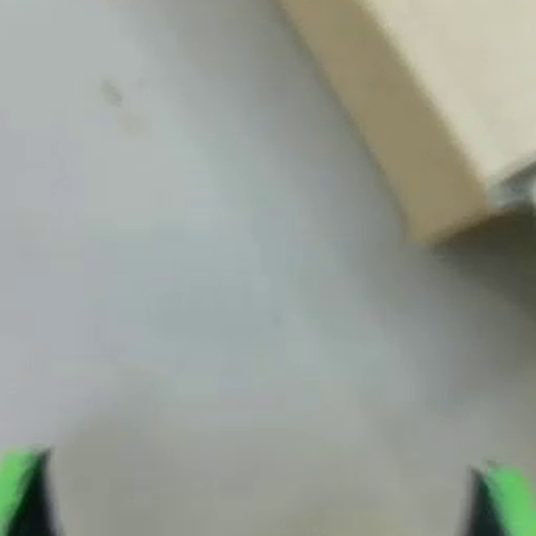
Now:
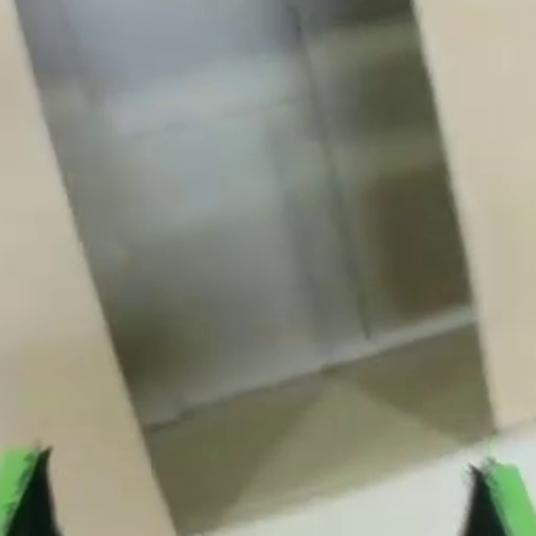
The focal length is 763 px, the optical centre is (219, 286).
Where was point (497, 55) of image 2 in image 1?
out of view
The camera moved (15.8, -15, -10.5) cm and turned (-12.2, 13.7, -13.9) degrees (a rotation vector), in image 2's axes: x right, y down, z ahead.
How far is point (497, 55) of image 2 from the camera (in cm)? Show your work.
Same point in image 1: out of view, so can't triangulate
Depth ≈ 21.4 cm
